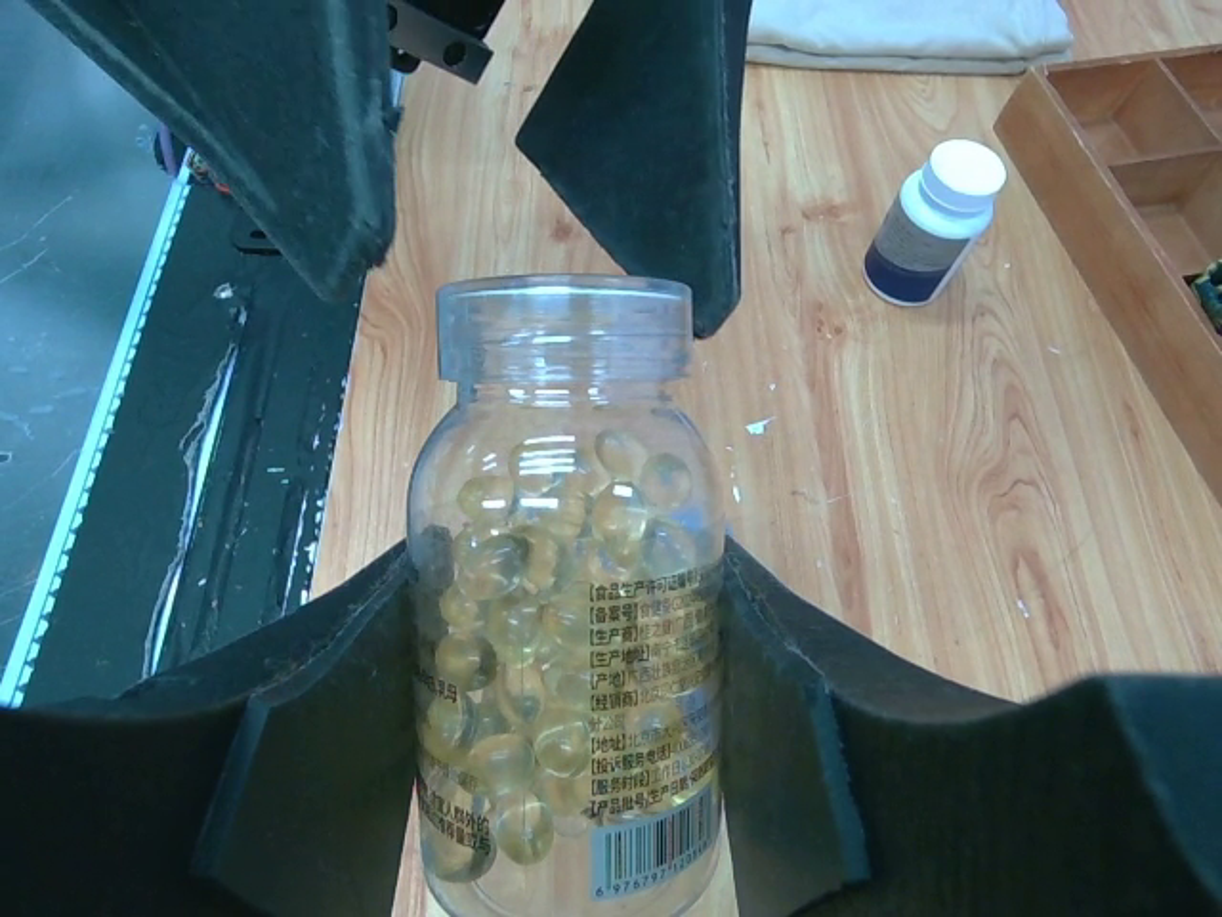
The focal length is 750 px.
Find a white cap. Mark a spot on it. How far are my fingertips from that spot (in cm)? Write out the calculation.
Where the fingertips would meet: pixel (573, 551), depth ≈ 14.9 cm
White cap: pixel (965, 172), depth ≈ 37.5 cm
Forward = object depth - fingertip depth = 37.5 - 14.9 = 22.6 cm
Right of the fingertips ≈ 19.0 cm
Down from the fingertips ≈ -16.2 cm
Distance = √(forward² + right² + down²) = √(22.6² + 19.0² + (-16.2)²) = 33.7 cm
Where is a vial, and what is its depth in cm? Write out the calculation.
Position in the image: (940, 214)
Opposite edges: (893, 303), (977, 144)
Size in pixels = √((977 - 893)² + (303 - 144)²) = 180 px
Physical size ≈ 9.5 cm
Depth = focal length × physical size / size in pixels = 750 × 9.5 / 180 = 39.6 cm
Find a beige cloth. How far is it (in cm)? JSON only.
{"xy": [927, 37], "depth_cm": 52.2}
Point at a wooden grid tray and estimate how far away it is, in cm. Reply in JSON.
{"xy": [1114, 142], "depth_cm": 51.0}
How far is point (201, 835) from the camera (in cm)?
6.0
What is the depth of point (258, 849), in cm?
6.8
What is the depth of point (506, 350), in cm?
10.4
